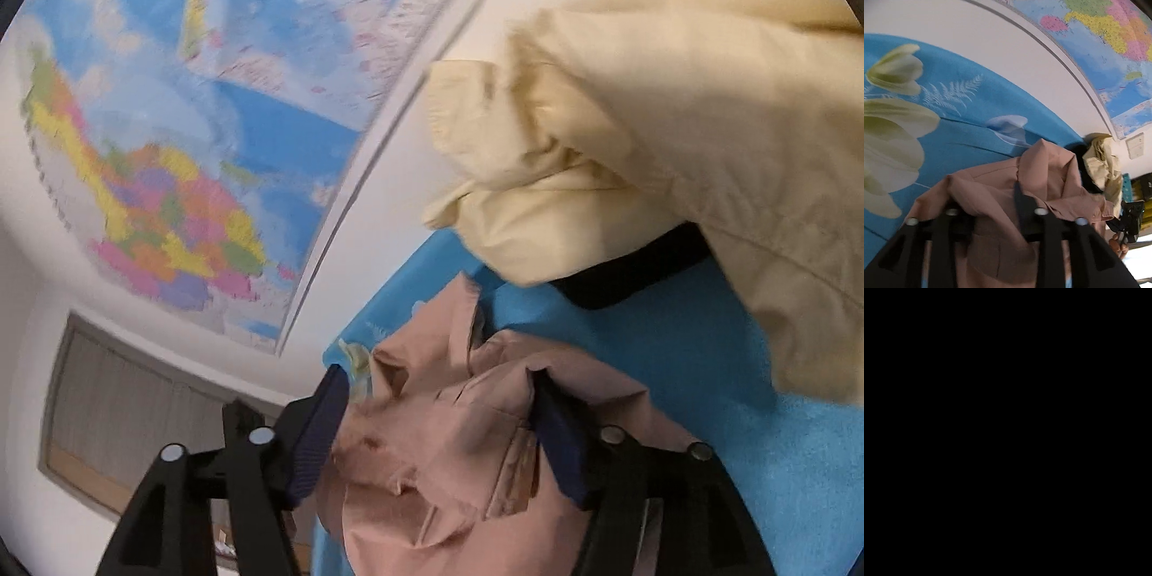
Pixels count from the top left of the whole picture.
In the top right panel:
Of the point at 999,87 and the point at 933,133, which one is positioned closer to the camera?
the point at 933,133

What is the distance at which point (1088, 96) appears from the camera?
9.81 inches

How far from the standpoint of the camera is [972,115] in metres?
0.257

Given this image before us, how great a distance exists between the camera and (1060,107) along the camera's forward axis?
0.944 feet

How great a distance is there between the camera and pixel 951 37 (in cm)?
15.4

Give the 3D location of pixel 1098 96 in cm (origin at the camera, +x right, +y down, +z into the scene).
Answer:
(19.9, -10.6, 24.1)

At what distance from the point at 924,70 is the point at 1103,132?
0.475 meters

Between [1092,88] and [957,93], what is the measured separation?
26.5 centimetres

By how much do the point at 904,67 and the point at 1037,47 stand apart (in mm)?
220

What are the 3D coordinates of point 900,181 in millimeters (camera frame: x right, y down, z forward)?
(-118, 40, 113)

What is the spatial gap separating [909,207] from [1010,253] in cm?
11.7

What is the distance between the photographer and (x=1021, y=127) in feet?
0.998

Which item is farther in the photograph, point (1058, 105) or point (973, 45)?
point (1058, 105)

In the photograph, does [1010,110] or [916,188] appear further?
[1010,110]

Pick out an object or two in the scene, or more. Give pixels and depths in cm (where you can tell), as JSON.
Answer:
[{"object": "blue floral sheet", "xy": [955, 133], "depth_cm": 18.0}, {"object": "pink garment", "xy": [1000, 199]}]

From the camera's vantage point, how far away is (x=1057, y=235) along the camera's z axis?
0.189 ft

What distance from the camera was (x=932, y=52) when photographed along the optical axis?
0.526 feet

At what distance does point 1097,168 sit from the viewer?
0.327m
